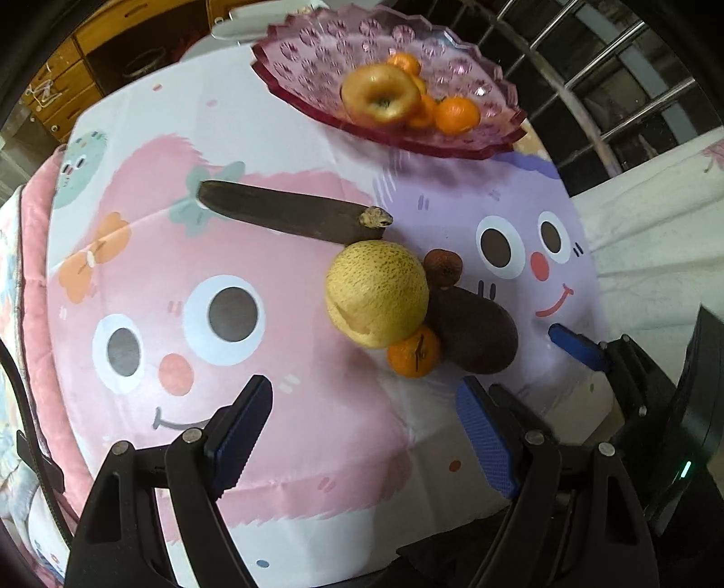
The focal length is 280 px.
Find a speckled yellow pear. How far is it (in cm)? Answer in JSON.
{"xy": [378, 295], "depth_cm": 14.6}
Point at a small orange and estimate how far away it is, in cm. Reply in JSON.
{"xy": [456, 115], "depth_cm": 19.4}
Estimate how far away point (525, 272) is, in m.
0.26
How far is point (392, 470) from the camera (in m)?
0.21
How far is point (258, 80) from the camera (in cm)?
22.3
